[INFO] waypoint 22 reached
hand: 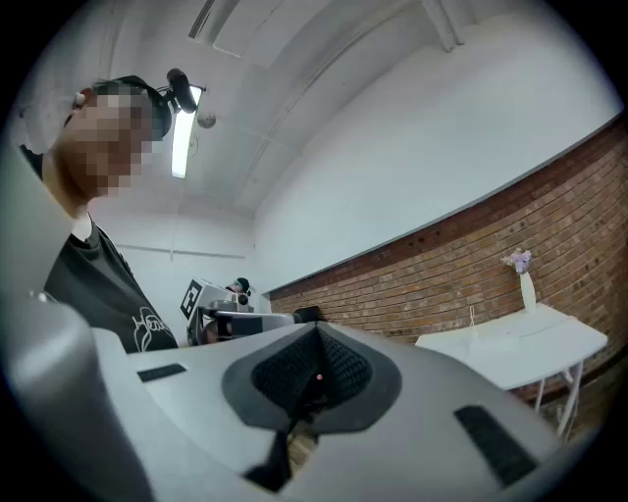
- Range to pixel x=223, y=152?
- 5.4 feet.
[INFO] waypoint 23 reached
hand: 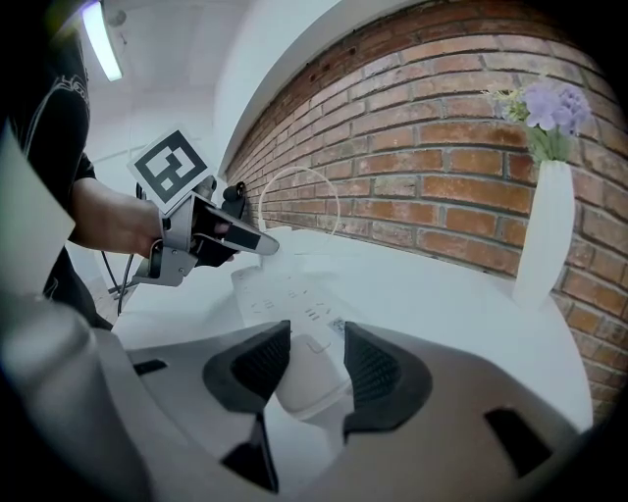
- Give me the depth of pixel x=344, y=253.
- 1.2 feet.
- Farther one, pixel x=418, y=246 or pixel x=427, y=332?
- Pixel x=418, y=246.
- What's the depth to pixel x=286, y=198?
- 2.4 feet.
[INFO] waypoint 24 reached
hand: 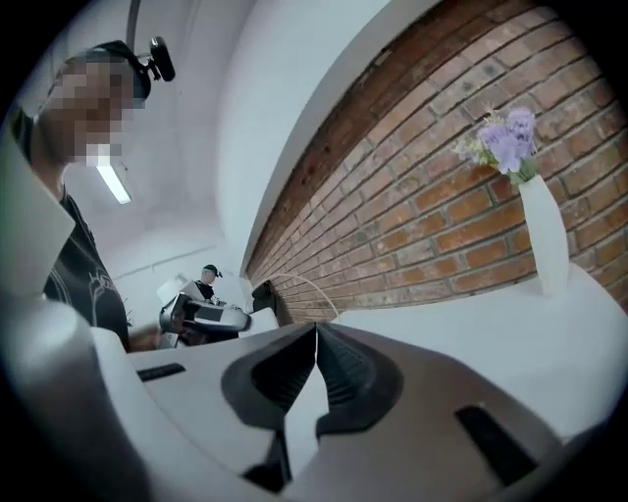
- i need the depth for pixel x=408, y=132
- 0.9 feet.
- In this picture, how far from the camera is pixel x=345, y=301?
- 2.2 feet.
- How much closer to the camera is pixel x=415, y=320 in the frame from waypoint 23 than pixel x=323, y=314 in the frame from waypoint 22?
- 4.5 feet.
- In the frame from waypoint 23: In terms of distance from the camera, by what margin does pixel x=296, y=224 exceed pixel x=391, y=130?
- 1.4 feet.
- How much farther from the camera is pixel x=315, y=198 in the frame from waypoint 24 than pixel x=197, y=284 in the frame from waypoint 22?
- 1.5 feet.
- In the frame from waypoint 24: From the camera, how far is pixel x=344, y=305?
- 2.2 feet.
